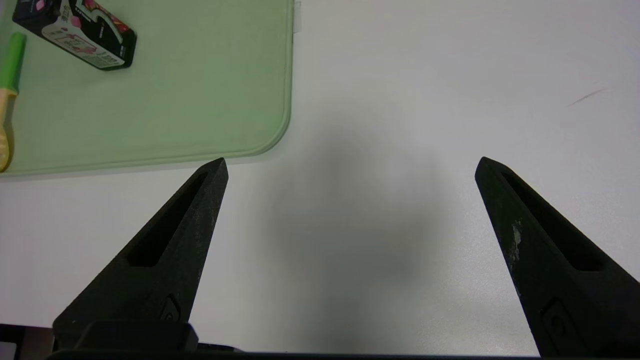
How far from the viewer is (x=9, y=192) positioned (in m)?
0.340

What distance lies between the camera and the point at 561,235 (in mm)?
79

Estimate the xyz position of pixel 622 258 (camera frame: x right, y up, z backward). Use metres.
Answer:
(0.167, -0.042, -0.179)

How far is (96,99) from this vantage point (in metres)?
0.325

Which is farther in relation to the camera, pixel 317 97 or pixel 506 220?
pixel 317 97

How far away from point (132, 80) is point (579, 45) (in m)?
0.367

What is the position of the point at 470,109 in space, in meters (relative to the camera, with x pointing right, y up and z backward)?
(0.100, 0.049, -0.217)

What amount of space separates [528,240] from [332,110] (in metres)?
0.185

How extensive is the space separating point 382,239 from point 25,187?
370 mm

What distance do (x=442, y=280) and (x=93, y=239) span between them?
11.83 inches

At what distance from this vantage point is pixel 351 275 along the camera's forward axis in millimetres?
221

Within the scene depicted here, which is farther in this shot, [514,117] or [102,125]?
[102,125]

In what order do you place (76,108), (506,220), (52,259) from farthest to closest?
1. (76,108)
2. (52,259)
3. (506,220)

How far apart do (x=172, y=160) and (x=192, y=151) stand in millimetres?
20

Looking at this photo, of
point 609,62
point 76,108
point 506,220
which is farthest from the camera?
point 76,108

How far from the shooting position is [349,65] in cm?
25.0

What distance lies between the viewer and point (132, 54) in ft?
1.046

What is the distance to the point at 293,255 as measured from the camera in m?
0.236

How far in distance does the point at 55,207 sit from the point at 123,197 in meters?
0.087

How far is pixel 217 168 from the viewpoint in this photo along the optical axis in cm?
11.3

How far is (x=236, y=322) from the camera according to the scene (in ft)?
0.786

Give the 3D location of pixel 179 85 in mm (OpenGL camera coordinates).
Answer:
(-131, 89, -296)

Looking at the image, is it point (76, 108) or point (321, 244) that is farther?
point (76, 108)
